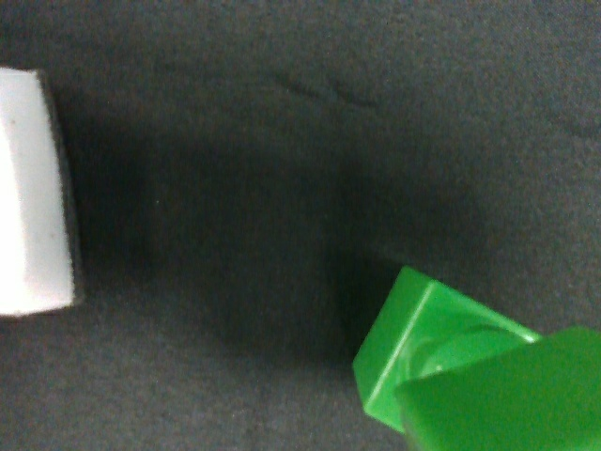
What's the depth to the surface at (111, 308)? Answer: 15.6 centimeters
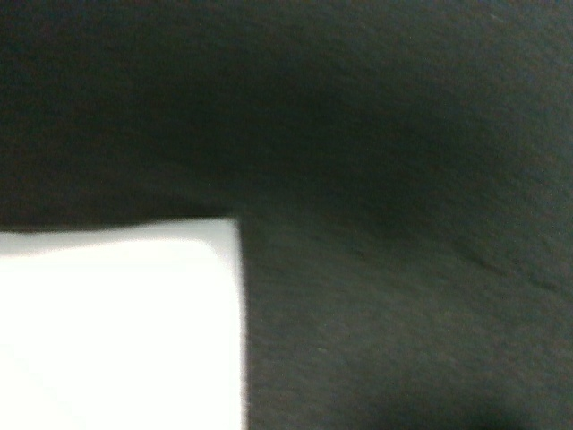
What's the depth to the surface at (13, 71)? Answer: 15.2 centimeters
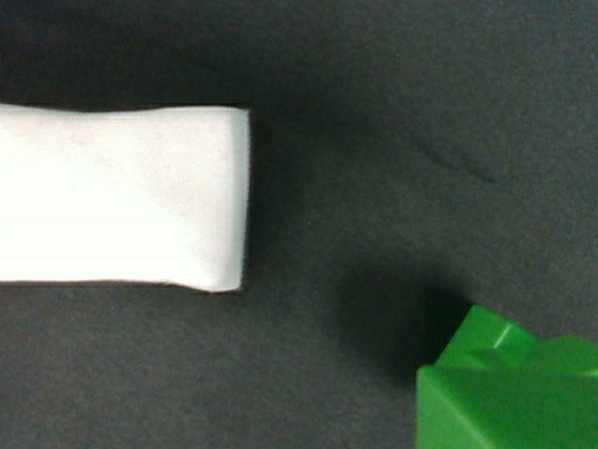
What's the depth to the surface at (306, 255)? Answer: 20.4 centimeters
